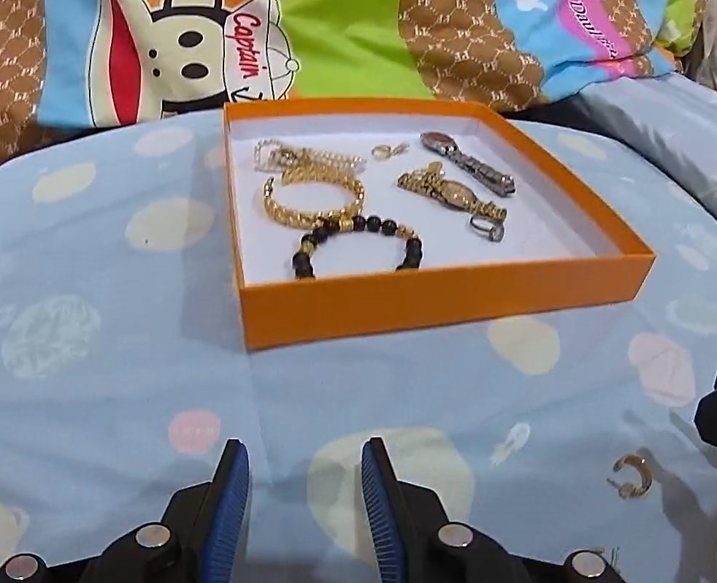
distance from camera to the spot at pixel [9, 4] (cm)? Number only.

31.3

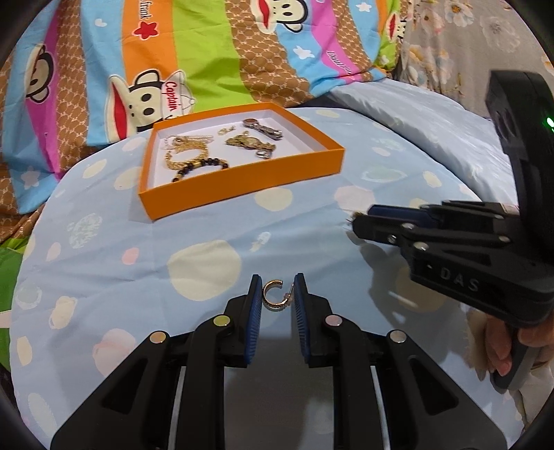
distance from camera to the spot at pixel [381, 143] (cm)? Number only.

30.5

